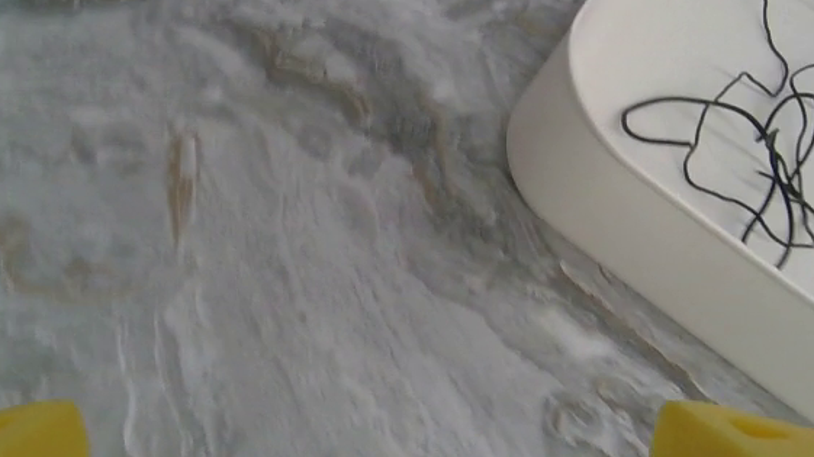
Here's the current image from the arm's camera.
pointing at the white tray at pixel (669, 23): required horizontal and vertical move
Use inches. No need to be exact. 7 inches to the right and 1 inch up should do it.
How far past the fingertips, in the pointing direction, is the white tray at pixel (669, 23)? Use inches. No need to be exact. The white tray at pixel (669, 23): 12 inches.
